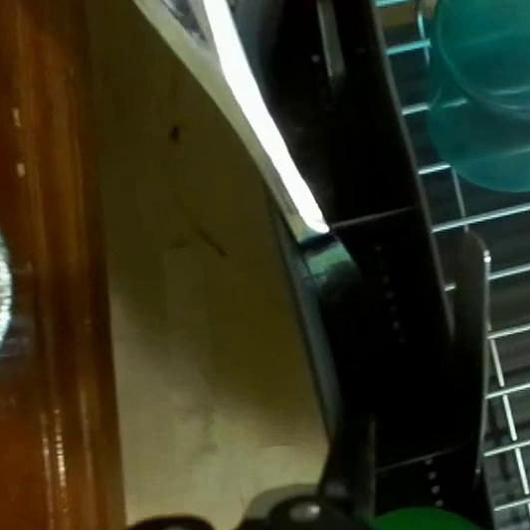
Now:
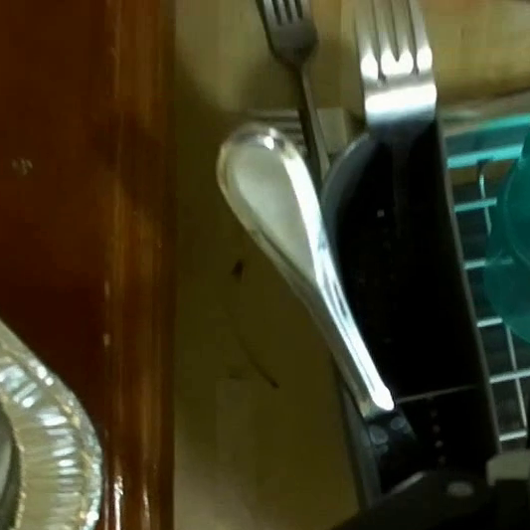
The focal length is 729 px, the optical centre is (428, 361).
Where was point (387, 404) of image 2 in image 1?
[321, 227]
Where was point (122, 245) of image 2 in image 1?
[27, 67]
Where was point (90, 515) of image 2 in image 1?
[2, 316]
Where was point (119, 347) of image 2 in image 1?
[35, 177]
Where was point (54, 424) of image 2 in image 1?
out of view
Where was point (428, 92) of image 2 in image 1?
out of view
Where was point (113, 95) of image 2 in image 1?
out of view
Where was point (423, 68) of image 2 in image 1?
out of view
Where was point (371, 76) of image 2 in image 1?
out of view
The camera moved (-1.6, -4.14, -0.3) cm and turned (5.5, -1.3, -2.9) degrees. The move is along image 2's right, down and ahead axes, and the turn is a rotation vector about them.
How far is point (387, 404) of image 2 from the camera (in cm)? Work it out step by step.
In image 1: (321, 227)
Lens distortion: small
Corrected for the turn = (321, 227) rotated by (-5.5, 1.3, 2.9) degrees = (344, 294)
Shift in y = 294 − 404 = -110 px
Pixels from centre = 294 − 361 = -67 px
Depth = (focal length × move down − pixels from centre × move ahead) / shift = (729 × (-4.14) − (-67) × (-0.3)) / (-110) = (-3018.06 − 20.1) / (-110) = -3038.16 / (-110) = 27.6 cm
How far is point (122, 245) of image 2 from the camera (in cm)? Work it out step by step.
In image 1: (27, 67)
Lens distortion: small
Corrected for the turn = (27, 67) rotated by (-5.5, 1.3, 2.9) degrees = (74, 130)
Shift in y = 130 − 245 = -115 px
Pixels from centre = 130 − 361 = -231 px
Depth = (focal length × move down − pixels from centre × move ahead) / shift = (729 × (-4.14) − (-231) × (-0.3)) / (-115) = (-3018.06 − 69.3) / (-115) = -3087.36 / (-115) = 26.8 cm
